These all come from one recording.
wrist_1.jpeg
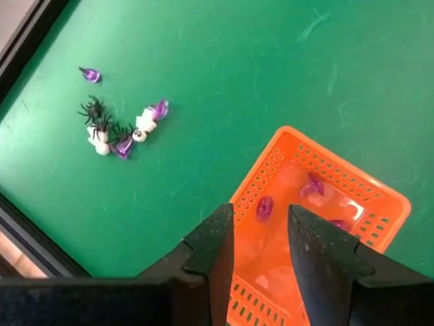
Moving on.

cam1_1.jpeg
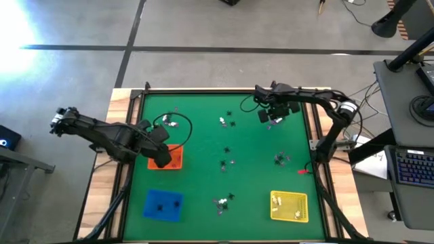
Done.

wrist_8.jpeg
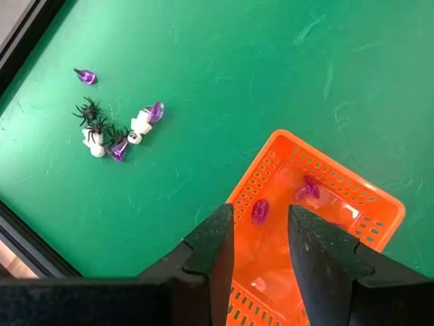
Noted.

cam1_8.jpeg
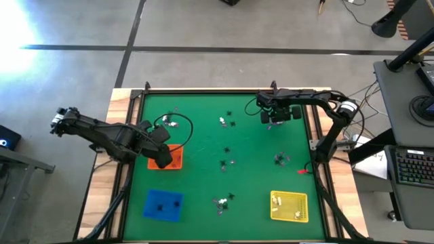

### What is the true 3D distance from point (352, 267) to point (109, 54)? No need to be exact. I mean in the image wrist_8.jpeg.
35 cm.

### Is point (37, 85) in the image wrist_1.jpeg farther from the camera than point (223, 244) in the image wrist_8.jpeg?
Yes.

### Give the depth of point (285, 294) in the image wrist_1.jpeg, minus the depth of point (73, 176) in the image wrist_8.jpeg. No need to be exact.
-7 cm.

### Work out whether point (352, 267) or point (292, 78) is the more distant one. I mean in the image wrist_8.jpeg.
Point (292, 78).

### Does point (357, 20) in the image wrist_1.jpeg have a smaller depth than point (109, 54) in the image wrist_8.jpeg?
Yes.

